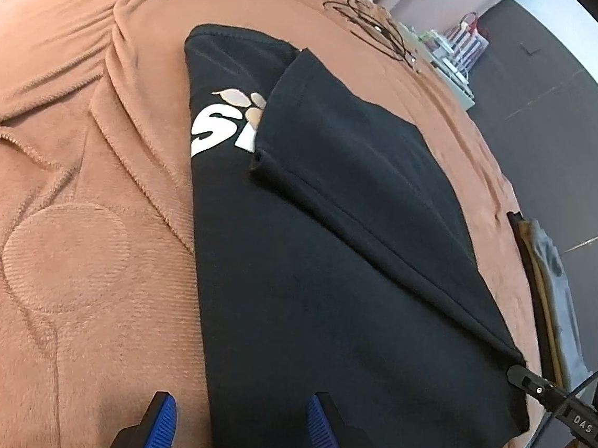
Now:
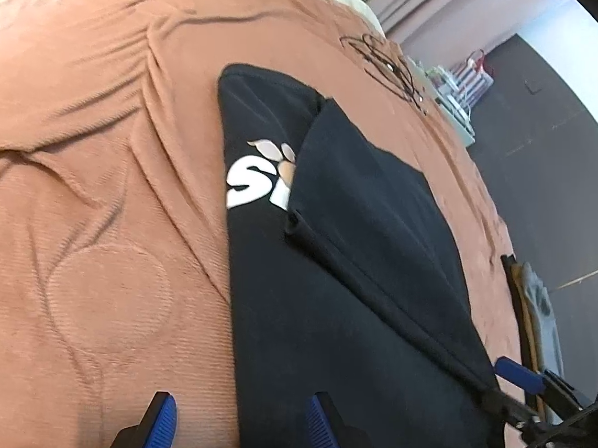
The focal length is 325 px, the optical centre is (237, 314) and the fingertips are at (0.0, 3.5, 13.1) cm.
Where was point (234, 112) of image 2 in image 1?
[200, 68]
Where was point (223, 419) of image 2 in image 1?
[190, 379]
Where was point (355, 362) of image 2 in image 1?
[342, 313]
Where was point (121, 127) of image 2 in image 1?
[82, 95]
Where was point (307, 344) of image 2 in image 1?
[283, 293]
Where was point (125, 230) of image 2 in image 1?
[83, 188]
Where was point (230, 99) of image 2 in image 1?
[196, 56]
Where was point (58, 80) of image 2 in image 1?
[23, 62]
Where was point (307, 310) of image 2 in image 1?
[280, 254]
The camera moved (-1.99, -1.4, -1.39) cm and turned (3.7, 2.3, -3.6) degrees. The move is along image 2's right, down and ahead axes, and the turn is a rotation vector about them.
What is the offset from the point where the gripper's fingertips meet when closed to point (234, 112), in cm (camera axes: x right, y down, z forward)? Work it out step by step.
Same point in image 1: (200, 68)
Lens distortion: too large to triangulate
Depth by eye ≈ 18.9 cm
Right of the camera ≈ -0.2 cm
Down from the camera ≈ -13.6 cm
From the fingertips = (right, down, depth) - fingertips = (-0.2, -13.6, 18.9) - (0.0, 3.5, 13.1) = (-0.2, -17.1, 5.8) cm
Is that point where the fingertips would close? no
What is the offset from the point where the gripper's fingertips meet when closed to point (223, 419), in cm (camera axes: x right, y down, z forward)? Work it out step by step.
Same point in image 1: (190, 379)
Lens distortion: small
Corrected for the turn = (190, 379) rotated by (-3.7, -2.3, 3.6) degrees = (171, 398)
Shift in x = 171 - 223 = -52 px
Pixels from centre = 171 - 237 = -66 px
Depth = (focal length * move right - pixels from centre * move ahead) / shift = (325 * (-1.99) - (-66) * (-1.39)) / (-52) = (-646.75 - 91.74) / (-52) = -738.49 / (-52) = 14.2 cm
Right of the camera ≈ -0.6 cm
Down from the camera ≈ 4.8 cm
From the fingertips = (right, down, depth) - fingertips = (-0.6, 4.8, 14.2) - (0.0, 3.5, 13.1) = (-0.6, 1.3, 1.1) cm
Is that point where the fingertips would close? maybe
